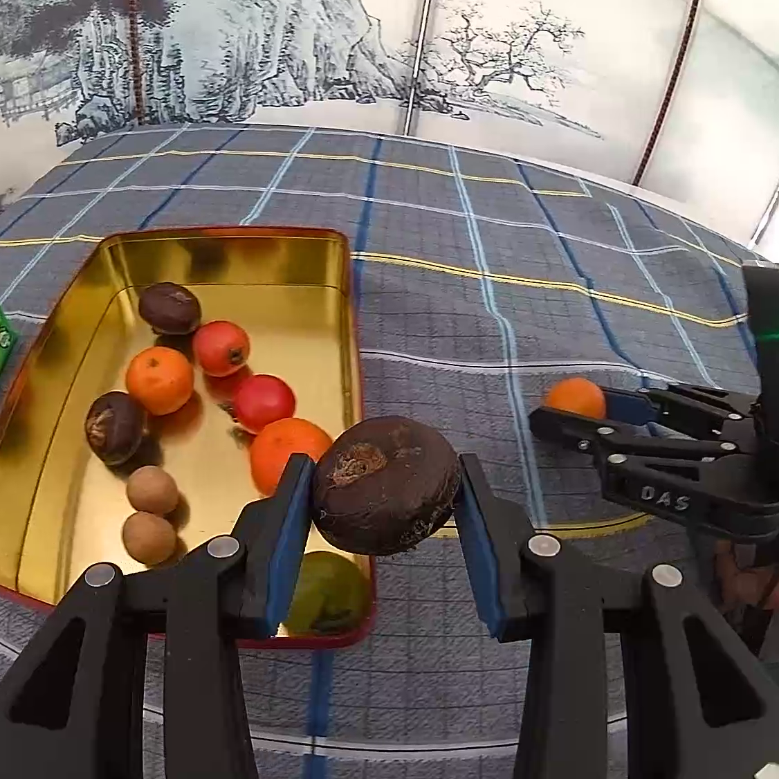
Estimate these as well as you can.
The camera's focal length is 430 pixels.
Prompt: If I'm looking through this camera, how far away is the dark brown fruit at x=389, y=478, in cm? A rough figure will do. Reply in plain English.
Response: The dark brown fruit at x=389, y=478 lies at roughly 10 cm from the camera.

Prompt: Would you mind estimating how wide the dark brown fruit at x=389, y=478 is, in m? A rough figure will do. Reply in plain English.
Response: The span of the dark brown fruit at x=389, y=478 from edge to edge is 0.04 m.

